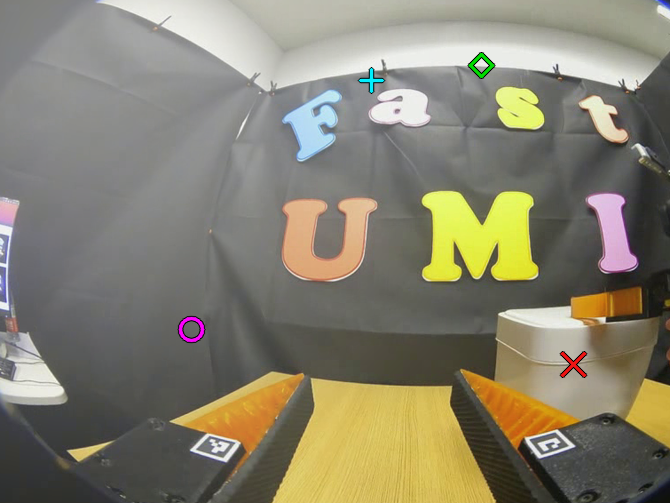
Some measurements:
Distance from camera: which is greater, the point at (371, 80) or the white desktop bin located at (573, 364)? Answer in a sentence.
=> The point at (371, 80) is further.
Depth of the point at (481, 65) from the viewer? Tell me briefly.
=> About 84.6 cm.
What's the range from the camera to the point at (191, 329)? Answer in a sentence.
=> That's 79.4 cm.
